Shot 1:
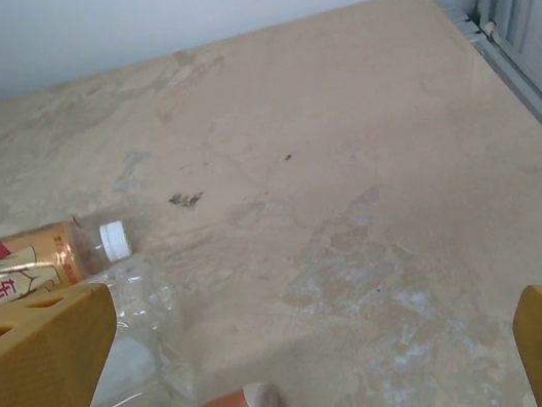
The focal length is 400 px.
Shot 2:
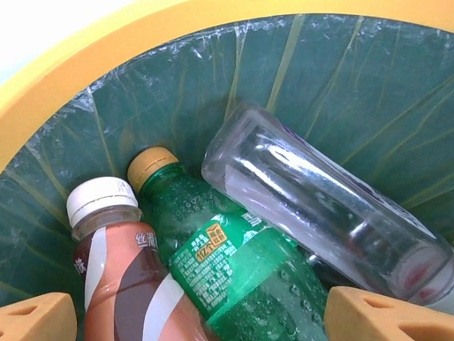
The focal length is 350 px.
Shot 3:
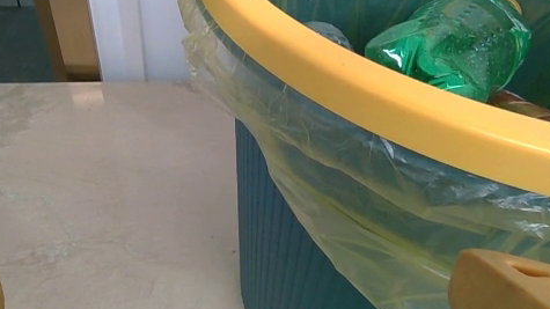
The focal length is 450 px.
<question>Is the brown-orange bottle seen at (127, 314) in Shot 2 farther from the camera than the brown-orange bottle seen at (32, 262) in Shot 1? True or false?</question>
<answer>false</answer>
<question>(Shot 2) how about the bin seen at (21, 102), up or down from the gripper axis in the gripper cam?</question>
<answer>up</answer>
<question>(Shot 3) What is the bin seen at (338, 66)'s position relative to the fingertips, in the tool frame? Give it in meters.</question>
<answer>0.032 right, 0.029 up, 0.046 forward</answer>
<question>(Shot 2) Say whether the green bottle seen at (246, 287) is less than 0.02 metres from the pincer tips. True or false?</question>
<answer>false</answer>
